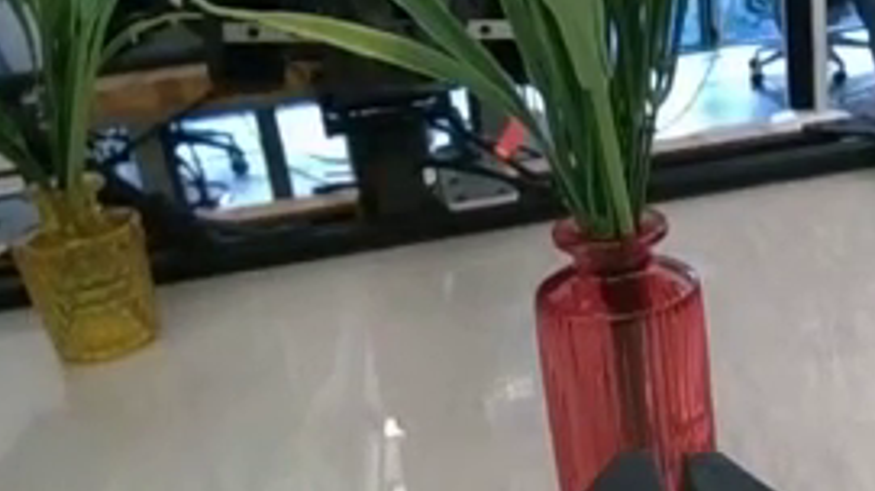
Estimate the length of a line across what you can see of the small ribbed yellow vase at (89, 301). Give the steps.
True span ≈ 9.9 cm
Opposite edges: (68, 194), (101, 359)
Span in pixels = sqrt((101 - 68)^2 + (359 - 194)^2) = 168 px
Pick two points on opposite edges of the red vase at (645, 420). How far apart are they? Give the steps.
True span ≈ 5.1 cm
Opposite edges: (551, 428), (712, 415)
Span in pixels = sqrt((712 - 551)^2 + (428 - 415)^2) = 162 px
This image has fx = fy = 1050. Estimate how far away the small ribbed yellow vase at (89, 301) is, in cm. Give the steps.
Distance from the camera = focal length * true span / span in pixels = 1050 * 9.9 / 168 = 61.9 cm
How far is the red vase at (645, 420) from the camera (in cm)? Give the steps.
Distance from the camera = focal length * true span / span in pixels = 1050 * 5.1 / 162 = 33.1 cm
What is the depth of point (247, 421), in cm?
52.1
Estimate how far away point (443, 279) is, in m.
0.678
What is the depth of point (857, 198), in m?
0.731
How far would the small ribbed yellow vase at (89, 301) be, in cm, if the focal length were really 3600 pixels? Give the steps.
Distance from the camera = focal length * true span / span in pixels = 3600 * 9.9 / 168 = 212.1 cm
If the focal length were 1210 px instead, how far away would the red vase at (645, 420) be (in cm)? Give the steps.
Distance from the camera = focal length * true span / span in pixels = 1210 * 5.1 / 162 = 38.1 cm
